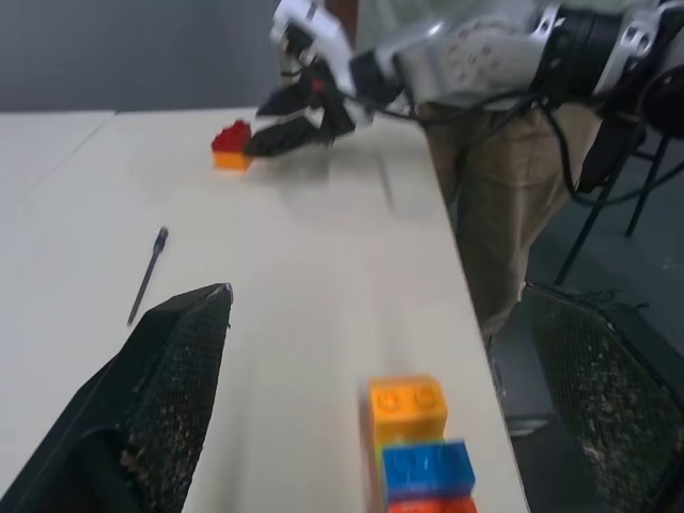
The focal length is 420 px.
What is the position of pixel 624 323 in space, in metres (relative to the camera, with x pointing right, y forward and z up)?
(0.049, 0.072, -0.011)

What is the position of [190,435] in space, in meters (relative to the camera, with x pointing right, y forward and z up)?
(-0.027, 0.075, -0.032)

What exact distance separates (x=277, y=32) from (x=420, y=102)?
0.122 meters

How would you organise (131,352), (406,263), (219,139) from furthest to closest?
1. (219,139)
2. (406,263)
3. (131,352)

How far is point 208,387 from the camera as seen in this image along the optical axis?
86 mm

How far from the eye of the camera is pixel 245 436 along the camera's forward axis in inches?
8.10

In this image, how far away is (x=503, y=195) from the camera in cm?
73.6

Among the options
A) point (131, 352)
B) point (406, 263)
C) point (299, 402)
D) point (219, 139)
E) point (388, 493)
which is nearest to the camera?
point (131, 352)

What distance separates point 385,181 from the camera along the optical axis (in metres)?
0.391

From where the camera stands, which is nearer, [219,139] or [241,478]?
[241,478]

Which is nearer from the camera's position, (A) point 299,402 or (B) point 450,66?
(A) point 299,402

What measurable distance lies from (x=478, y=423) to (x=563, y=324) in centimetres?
14.3

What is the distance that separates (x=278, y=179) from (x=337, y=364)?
22.2 centimetres

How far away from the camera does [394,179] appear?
1.293 ft

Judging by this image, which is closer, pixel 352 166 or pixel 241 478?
pixel 241 478

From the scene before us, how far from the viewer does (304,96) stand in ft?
1.158

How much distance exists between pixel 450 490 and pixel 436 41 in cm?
28.2

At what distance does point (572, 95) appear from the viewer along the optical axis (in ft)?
0.933

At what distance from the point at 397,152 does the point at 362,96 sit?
0.107 metres

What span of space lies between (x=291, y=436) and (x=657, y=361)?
174 millimetres

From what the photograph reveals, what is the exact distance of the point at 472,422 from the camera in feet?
0.684

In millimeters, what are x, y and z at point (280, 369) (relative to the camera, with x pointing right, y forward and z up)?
(-34, 235, -62)

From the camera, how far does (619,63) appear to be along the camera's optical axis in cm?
26.3
